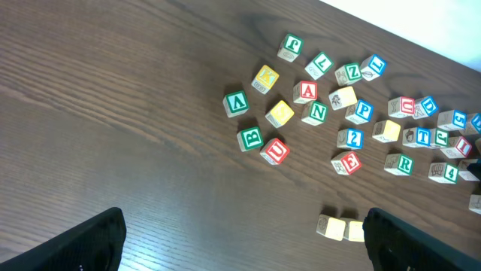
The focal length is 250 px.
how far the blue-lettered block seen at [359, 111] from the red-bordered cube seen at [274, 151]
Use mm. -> ~170 mm
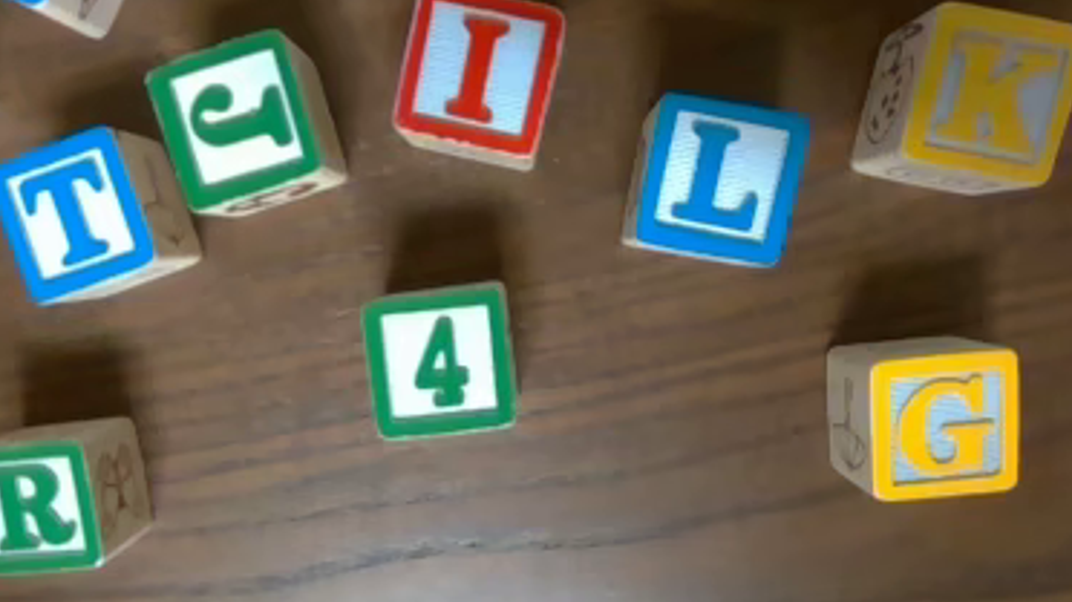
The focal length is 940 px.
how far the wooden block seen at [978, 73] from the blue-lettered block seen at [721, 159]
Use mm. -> ~51 mm
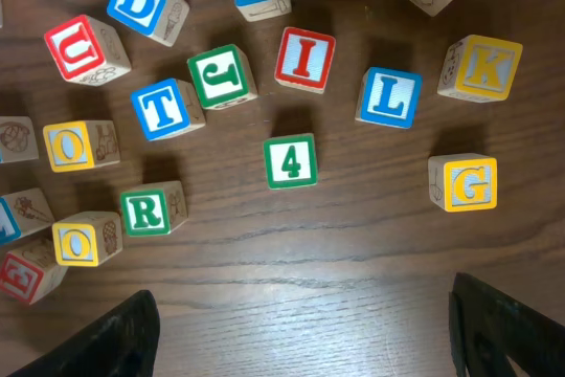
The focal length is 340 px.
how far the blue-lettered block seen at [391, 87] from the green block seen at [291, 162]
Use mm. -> ~71 mm
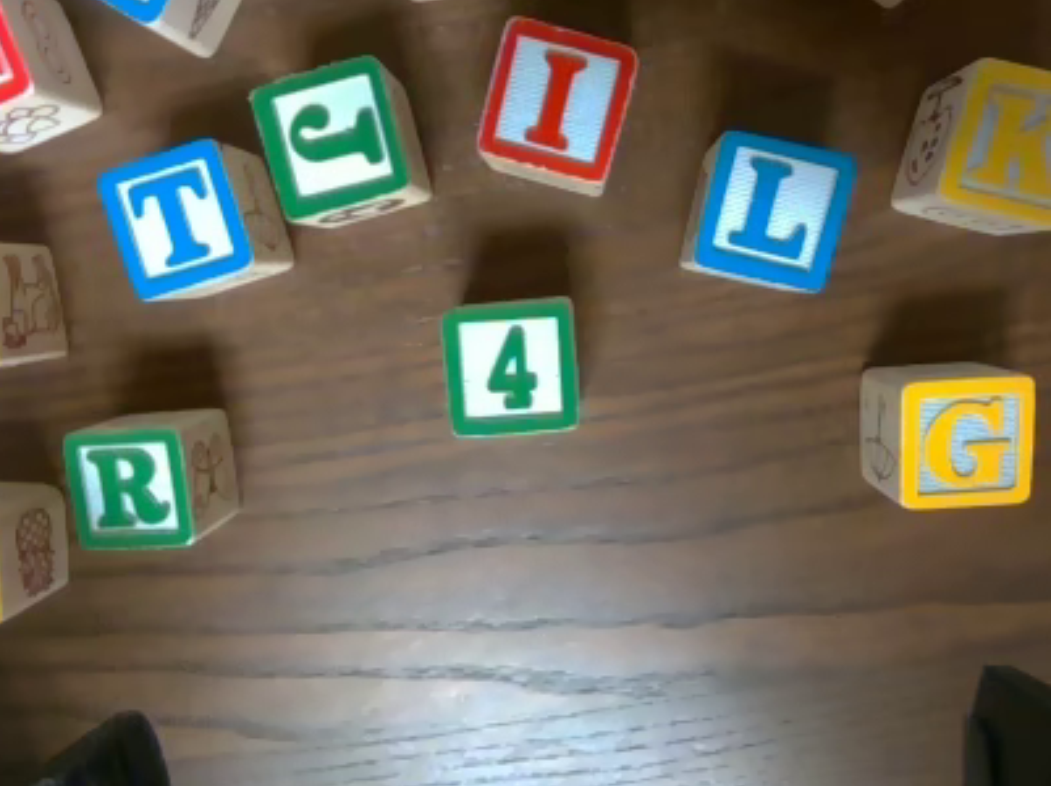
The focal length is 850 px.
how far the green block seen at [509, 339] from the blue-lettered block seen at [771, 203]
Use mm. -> ~65 mm
